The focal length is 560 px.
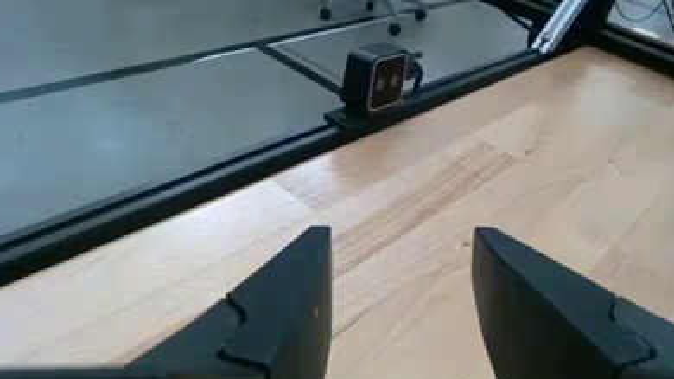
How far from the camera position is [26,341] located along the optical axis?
251 mm

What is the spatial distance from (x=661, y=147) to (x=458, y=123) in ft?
0.636

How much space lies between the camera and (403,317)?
29.2 cm

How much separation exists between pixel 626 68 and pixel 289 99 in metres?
1.726

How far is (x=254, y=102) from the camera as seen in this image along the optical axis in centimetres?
222.5

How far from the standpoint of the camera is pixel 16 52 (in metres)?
2.222

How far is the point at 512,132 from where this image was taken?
0.475 meters

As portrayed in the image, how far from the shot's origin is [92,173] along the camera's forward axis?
1.710 meters

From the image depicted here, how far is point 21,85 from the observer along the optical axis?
2.037m

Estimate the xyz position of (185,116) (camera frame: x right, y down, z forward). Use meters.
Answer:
(-0.549, -0.267, 2.053)

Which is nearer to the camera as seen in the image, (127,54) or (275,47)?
(127,54)

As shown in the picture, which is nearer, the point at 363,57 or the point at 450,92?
the point at 363,57

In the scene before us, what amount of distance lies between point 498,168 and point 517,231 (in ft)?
0.239

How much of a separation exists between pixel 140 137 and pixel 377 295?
5.743 feet

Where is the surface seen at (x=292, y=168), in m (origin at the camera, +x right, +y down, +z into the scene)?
(-0.030, -0.015, 0.386)

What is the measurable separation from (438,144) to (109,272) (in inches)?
10.13

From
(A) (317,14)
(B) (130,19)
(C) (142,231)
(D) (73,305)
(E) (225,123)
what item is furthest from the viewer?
(A) (317,14)

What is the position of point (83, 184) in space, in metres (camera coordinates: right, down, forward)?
(-0.741, -0.017, 1.669)

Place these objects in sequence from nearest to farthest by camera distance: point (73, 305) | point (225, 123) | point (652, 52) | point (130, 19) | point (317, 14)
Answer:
1. point (73, 305)
2. point (652, 52)
3. point (225, 123)
4. point (130, 19)
5. point (317, 14)

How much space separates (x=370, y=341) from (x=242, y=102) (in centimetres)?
201.3

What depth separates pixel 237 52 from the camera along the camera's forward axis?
2.570 m

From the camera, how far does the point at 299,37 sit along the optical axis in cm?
284.5

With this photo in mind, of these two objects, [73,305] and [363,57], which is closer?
[73,305]
